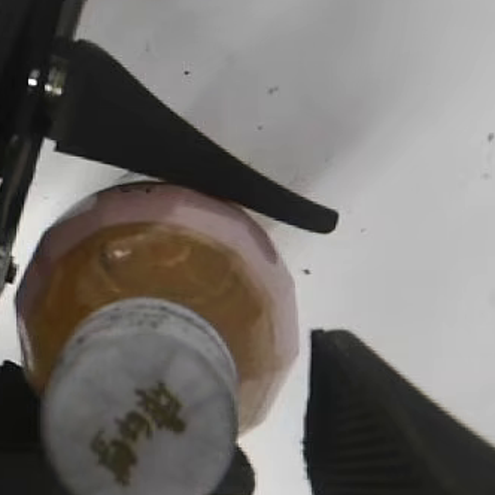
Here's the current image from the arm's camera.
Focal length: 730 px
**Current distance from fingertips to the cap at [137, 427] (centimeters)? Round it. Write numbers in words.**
two centimetres

